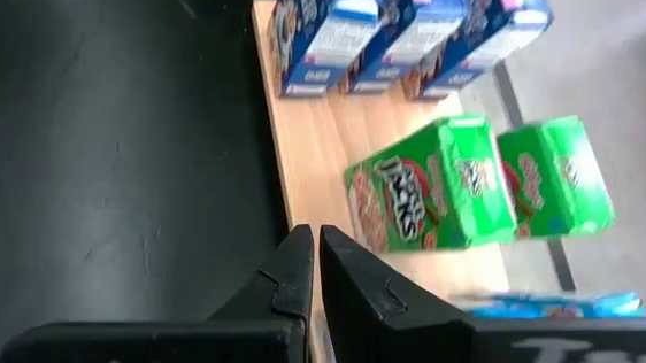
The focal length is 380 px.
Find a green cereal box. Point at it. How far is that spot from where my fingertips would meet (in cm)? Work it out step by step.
Where the fingertips would meet: at (324, 247), depth ≈ 10.9 cm
Green cereal box: at (425, 188), depth ≈ 23.0 cm
Forward = object depth - fingertip depth = 23.0 - 10.9 = 12.1 cm
Right of the fingertips ≈ 7.5 cm
Down from the fingertips ≈ -1.6 cm
Straight-line distance = sqrt(forward^2 + right^2 + down^2) = sqrt(12.1^2 + 7.5^2 + (-1.6)^2) = 14.3 cm
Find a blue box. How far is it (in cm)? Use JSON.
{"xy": [510, 13], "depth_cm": 24.6}
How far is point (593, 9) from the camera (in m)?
1.842
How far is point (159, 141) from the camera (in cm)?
33.1
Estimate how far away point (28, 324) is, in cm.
27.7
